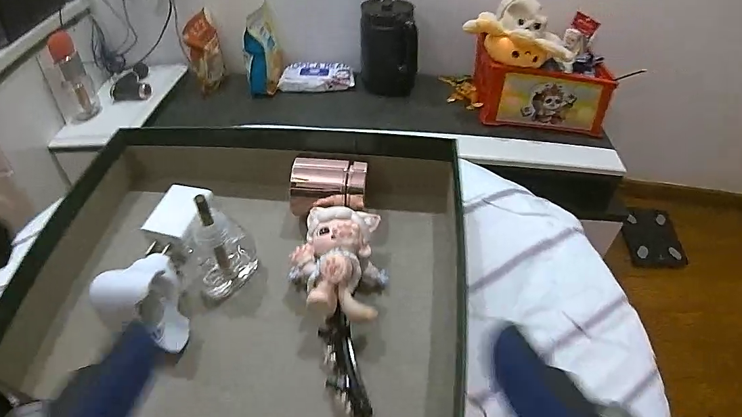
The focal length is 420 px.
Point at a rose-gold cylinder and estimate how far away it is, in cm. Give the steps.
Location: (328, 177)
Edges: (288, 186), (365, 189)
Apparent span = sqrt((365 - 288)**2 + (189 - 186)**2) = 77 px
Physical span ~ 5.3 cm
Depth = focal length * physical span / apparent span = 420 * 5.3 / 77 = 28.9 cm
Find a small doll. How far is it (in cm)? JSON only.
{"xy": [338, 254], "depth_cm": 21.4}
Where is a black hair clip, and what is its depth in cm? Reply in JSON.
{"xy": [348, 370], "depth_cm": 21.4}
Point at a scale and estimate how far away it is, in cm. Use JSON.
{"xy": [657, 237], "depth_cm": 107.6}
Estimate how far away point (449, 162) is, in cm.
28.8
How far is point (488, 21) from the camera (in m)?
0.76
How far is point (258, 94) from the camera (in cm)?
105.9
